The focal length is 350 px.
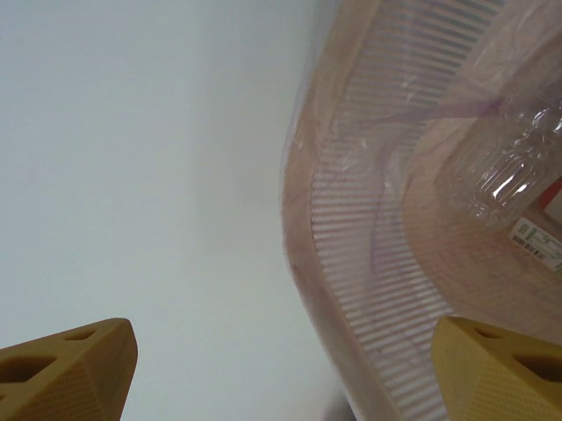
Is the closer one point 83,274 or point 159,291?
point 83,274

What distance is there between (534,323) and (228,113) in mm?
330

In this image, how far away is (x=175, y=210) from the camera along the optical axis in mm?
382

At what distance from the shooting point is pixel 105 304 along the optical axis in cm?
38.1

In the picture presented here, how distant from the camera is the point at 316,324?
20.9 cm

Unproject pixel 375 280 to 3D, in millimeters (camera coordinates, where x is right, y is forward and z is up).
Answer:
(66, 243, -50)

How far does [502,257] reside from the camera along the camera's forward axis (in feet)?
0.99

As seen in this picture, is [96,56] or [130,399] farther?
[130,399]

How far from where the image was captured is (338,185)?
9.65 inches

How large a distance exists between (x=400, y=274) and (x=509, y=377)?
0.639ft

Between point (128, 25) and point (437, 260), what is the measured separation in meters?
0.33

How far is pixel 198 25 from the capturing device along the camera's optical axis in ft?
1.09

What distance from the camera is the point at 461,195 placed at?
1.015 feet

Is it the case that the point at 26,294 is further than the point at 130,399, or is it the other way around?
the point at 130,399

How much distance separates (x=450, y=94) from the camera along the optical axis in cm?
24.1

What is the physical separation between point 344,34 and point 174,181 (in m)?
0.24

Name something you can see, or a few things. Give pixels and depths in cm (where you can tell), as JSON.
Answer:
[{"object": "clear bottle", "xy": [505, 171]}, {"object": "bin", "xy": [369, 228], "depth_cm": 26.1}]

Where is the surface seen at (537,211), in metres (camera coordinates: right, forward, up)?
(0.209, 0.279, -0.002)
